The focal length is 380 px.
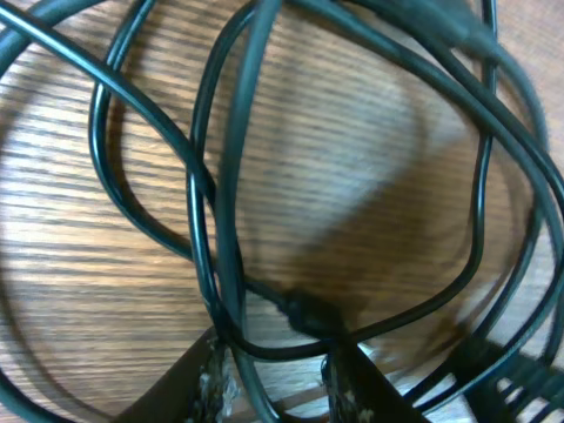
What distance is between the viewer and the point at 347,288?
0.391 ft

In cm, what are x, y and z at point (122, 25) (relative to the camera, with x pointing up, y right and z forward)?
(3.8, -3.2, 7.7)

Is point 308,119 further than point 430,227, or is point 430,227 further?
point 430,227

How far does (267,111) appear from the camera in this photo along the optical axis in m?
0.095

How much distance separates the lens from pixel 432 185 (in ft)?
0.394

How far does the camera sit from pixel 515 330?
0.158m

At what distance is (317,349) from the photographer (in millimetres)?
118

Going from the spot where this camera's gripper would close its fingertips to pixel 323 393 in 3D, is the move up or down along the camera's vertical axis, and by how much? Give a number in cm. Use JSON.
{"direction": "down", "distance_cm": 2.7}

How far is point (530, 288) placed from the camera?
0.154 m

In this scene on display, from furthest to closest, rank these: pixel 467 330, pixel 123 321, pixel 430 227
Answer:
pixel 467 330, pixel 430 227, pixel 123 321

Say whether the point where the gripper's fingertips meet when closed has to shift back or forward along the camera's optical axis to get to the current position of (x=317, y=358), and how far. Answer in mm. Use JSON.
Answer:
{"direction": "forward", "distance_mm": 28}

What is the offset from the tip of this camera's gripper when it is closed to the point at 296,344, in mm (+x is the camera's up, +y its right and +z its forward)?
(-7, 5, 23)

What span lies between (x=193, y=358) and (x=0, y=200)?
0.052 meters

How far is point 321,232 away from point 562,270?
0.337 ft

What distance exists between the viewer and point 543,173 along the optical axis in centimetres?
12.7

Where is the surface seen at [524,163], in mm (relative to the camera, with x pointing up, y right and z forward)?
(16, 80, 125)

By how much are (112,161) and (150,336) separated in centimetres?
4.7

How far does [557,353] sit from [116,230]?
0.615 feet

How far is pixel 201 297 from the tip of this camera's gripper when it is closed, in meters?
0.025

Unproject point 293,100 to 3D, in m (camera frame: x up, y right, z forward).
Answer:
(0.028, 0.003, 0.096)

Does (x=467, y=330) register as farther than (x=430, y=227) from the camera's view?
Yes

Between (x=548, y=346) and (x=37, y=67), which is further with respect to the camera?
(x=548, y=346)

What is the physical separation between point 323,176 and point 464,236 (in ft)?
0.201

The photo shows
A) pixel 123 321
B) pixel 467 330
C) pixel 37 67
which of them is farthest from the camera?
pixel 467 330

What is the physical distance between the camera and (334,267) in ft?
0.378

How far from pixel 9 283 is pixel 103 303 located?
0.80 inches

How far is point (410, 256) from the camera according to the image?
0.125m
